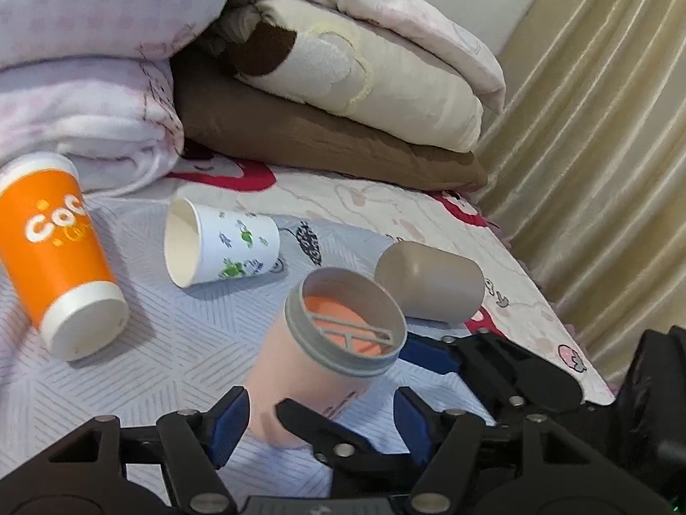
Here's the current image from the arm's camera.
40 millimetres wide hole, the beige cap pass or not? no
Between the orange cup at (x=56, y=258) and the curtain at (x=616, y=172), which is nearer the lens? orange cup
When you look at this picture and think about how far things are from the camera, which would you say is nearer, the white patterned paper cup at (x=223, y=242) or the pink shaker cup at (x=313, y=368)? pink shaker cup
